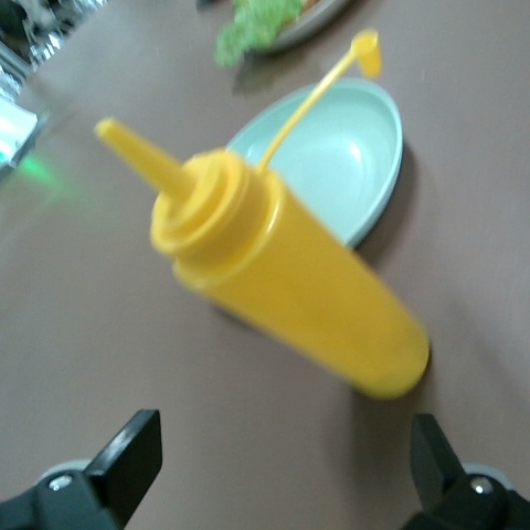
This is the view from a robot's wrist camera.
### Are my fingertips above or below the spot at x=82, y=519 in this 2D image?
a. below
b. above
b

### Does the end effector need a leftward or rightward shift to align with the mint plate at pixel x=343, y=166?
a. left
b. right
b

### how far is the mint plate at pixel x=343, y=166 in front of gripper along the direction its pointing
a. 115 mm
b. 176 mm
b

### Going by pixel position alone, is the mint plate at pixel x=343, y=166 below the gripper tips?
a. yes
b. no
b

